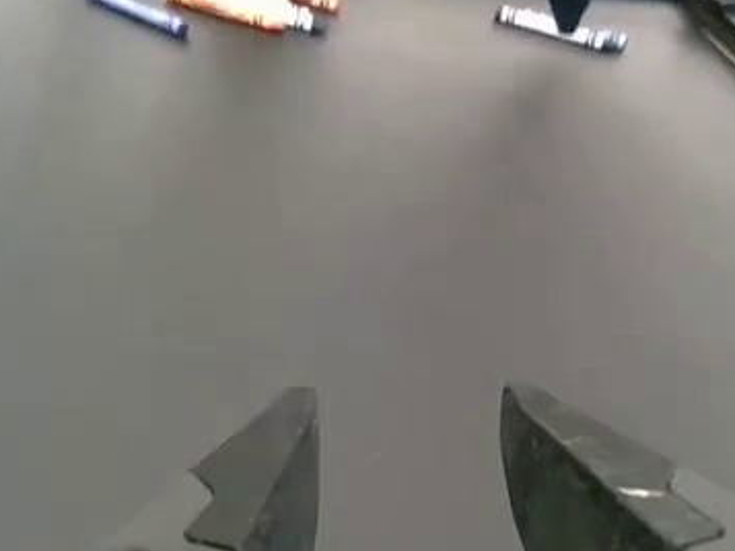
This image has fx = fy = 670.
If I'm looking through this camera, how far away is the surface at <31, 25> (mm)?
~407 millimetres.
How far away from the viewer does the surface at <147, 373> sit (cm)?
~23.3 centimetres.
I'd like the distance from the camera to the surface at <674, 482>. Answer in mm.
~70 millimetres.
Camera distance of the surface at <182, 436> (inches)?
~8.6 inches.
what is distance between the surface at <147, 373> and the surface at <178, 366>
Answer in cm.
~1.1 centimetres.
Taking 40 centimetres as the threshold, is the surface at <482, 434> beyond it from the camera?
Nope.
